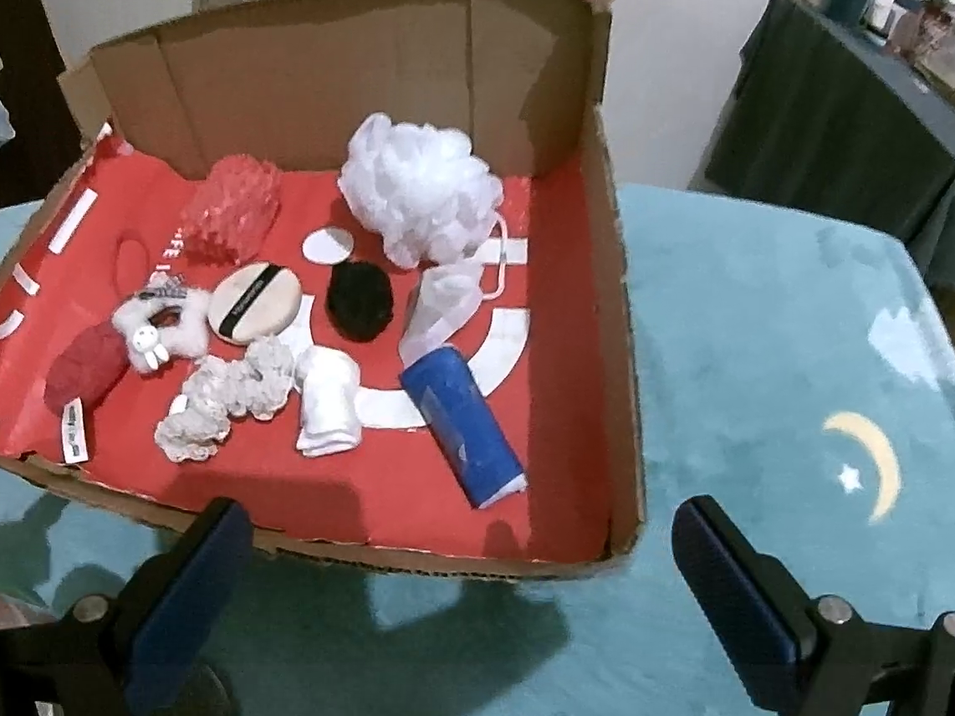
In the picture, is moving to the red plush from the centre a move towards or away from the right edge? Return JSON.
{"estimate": "away from"}
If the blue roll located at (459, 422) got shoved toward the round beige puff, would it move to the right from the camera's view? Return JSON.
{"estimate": "no"}
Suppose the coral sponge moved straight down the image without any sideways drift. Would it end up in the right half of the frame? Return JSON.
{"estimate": "no"}
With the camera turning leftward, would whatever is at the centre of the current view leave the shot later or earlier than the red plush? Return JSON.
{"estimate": "earlier"}
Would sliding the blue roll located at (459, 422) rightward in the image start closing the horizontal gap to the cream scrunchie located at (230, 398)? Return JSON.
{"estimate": "no"}
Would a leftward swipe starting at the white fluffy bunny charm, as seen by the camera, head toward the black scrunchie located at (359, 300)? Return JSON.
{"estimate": "no"}
